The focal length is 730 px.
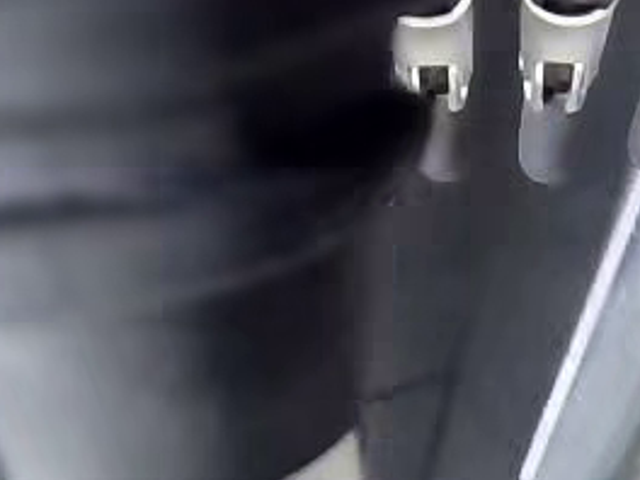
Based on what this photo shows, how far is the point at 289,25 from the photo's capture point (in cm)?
9.7

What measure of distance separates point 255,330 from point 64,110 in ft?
0.119

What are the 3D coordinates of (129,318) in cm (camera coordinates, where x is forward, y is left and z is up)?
(10.3, 2.5, -1.1)

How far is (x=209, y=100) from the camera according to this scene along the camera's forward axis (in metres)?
0.097

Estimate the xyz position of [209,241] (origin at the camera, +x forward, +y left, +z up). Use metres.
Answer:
(0.099, 0.014, 0.000)

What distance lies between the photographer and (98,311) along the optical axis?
0.103 metres

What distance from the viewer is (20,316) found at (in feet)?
0.344

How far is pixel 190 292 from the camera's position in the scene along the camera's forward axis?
10.1cm

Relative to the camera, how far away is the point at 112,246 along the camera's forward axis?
99mm

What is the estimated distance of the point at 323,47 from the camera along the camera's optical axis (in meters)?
0.100

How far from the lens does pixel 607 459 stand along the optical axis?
2.557 feet

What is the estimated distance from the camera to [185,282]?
101 millimetres

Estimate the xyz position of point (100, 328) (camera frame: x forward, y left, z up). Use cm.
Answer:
(10.4, 2.9, -1.2)

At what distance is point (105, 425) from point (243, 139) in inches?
1.81
